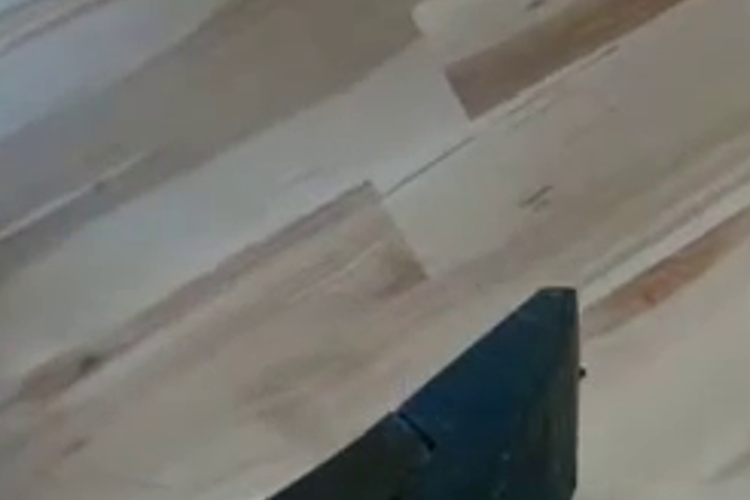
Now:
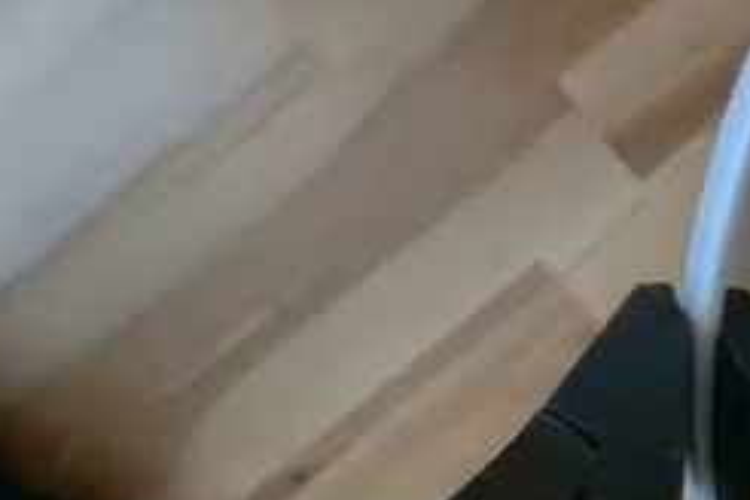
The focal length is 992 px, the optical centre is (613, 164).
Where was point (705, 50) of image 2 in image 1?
[545, 10]
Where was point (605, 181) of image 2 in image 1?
[437, 113]
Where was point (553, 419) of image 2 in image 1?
on the gripper
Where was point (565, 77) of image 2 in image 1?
[418, 10]
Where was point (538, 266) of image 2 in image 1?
[362, 187]
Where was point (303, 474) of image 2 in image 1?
[93, 359]
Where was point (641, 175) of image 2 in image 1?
[473, 113]
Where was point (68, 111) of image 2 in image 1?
out of view
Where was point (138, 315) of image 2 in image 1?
out of view
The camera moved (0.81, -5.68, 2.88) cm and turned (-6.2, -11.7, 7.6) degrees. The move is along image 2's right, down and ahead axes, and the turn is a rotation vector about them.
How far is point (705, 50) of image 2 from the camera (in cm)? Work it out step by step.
In image 1: (545, 10)
Lens distortion: small
Corrected for the turn = (545, 10) rotated by (6.2, 11.7, -7.6) degrees = (721, -106)
Shift in y = -106 − 50 = -156 px
Pixels from centre = -106 − 164 = -270 px
Depth = (focal length × move down − pixels from centre × move ahead) / shift = (992 × (-5.68) − (-270) × 2.88) / (-156) = (-5634.56 − (-777.6)) / (-156) = -4856.96 / (-156) = 31.1 cm
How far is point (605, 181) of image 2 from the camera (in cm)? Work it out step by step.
In image 1: (437, 113)
Lens distortion: small
Corrected for the turn = (437, 113) rotated by (6.2, 11.7, -7.6) degrees = (628, 16)
Shift in y = 16 − 181 = -165 px
Pixels from centre = 16 − 164 = -148 px
Depth = (focal length × move down − pixels from centre × move ahead) / shift = (992 × (-5.68) − (-148) × 2.88) / (-165) = (-5634.56 − (-426.24)) / (-165) = -5208.32 / (-165) = 31.6 cm
